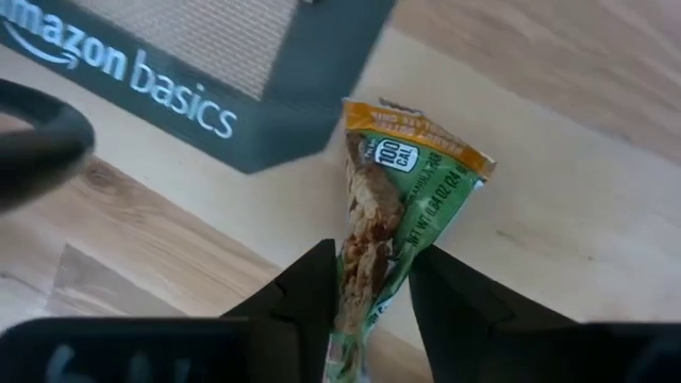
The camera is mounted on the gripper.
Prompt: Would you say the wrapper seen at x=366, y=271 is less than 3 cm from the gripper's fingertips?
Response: yes

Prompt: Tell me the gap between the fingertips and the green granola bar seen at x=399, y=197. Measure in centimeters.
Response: 2.5 cm

